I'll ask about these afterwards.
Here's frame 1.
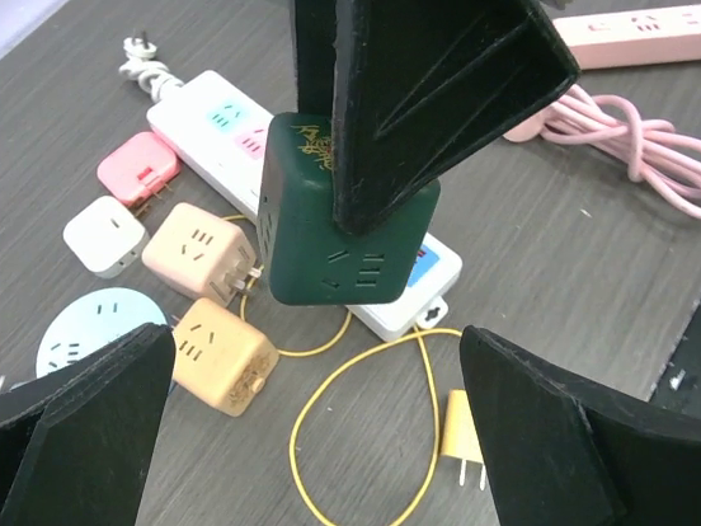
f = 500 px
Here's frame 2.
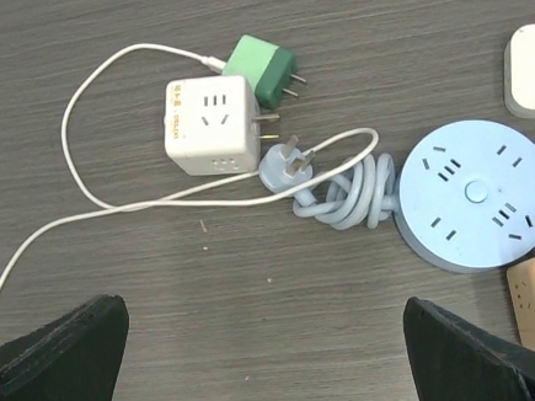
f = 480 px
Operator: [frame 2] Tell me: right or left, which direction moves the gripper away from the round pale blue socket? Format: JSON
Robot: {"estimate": "left"}
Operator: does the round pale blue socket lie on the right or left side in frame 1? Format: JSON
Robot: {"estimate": "left"}
